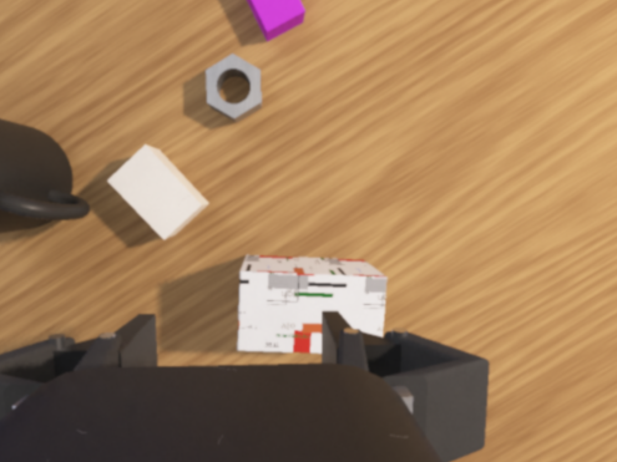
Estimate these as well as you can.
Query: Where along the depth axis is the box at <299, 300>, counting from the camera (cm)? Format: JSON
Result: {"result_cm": 25.4}
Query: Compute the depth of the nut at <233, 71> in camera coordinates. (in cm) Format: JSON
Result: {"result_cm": 28.9}
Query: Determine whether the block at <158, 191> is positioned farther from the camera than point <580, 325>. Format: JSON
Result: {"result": false}
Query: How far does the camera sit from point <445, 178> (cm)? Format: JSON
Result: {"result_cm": 32.5}
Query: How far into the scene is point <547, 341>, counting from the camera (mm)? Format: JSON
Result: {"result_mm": 347}
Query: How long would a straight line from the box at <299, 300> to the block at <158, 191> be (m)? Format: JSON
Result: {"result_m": 0.123}
